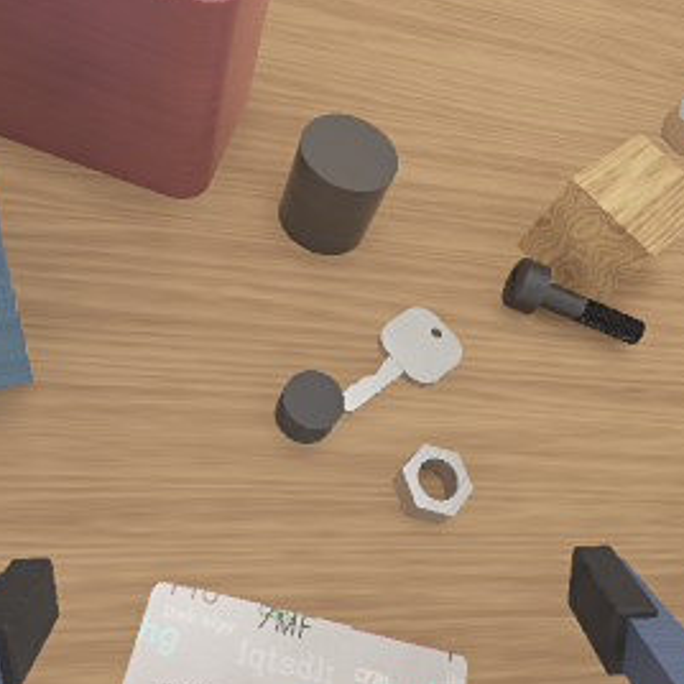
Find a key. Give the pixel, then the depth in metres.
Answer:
(409, 356), 0.220 metres

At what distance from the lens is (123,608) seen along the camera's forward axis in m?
0.17

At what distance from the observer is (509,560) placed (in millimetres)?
200

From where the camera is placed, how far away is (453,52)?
1.033 ft

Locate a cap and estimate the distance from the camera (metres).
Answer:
[310, 407], 0.191 metres

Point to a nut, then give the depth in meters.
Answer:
(447, 478), 0.202 meters

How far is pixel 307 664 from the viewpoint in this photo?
170mm

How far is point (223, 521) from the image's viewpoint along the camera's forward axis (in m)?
0.18

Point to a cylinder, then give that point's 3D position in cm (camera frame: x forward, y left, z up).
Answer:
[335,185], at (20.5, 0.2, 4.8)

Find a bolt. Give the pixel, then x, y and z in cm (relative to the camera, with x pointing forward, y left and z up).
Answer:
(539, 292), at (23.3, -6.9, 1.7)

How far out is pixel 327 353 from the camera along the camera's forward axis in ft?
0.71

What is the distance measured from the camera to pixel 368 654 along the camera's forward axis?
0.18 metres
